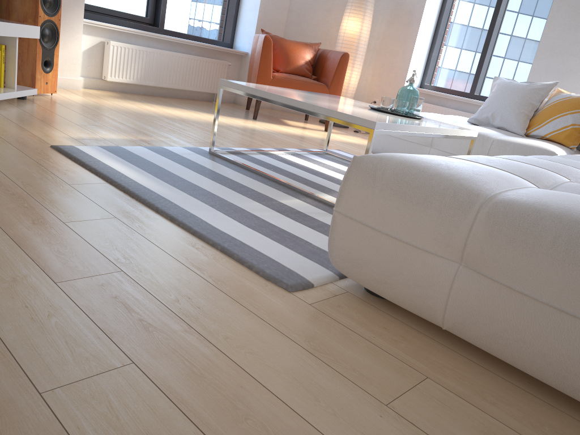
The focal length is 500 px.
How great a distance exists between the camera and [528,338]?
1149 mm

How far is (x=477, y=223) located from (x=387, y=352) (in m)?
0.38

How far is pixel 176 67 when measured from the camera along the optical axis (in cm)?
513

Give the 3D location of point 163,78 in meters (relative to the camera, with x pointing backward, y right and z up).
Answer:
(-5.07, -1.27, 1.40)

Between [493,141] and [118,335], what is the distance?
114 inches

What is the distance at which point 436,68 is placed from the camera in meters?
5.92

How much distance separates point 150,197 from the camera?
1.96m

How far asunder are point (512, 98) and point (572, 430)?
10.6 ft

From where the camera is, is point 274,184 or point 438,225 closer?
point 438,225

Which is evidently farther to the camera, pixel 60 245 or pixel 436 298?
pixel 60 245

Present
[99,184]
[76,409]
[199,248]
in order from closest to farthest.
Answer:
[76,409], [199,248], [99,184]

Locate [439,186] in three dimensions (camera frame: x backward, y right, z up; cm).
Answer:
(-129, 38, 8)

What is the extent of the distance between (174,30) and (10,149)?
360cm

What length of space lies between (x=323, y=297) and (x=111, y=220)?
77cm

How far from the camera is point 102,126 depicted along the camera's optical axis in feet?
10.4

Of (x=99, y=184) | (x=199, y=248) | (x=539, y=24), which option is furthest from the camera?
(x=539, y=24)

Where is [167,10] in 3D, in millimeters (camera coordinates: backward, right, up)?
(-5295, -1293, 2182)

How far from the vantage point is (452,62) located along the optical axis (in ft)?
19.0

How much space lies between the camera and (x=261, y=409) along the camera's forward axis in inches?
37.3

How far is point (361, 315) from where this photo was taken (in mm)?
1395

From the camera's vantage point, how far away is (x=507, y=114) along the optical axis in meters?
3.79

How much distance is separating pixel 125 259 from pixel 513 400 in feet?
3.49

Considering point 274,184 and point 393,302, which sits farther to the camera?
point 274,184
